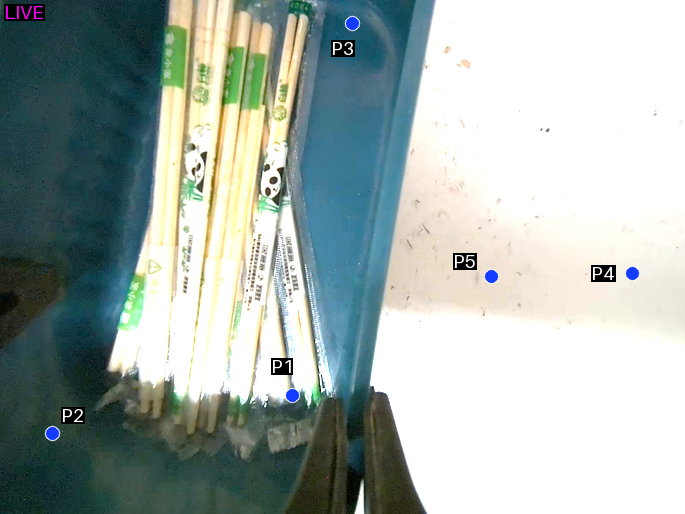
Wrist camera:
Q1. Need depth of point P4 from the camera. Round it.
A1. 16 cm.

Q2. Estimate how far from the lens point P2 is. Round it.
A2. 14 cm.

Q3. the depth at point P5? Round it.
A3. 17 cm.

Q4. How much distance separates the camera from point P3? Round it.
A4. 16 cm.

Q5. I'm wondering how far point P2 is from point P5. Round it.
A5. 24 cm.

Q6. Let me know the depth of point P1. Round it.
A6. 16 cm.

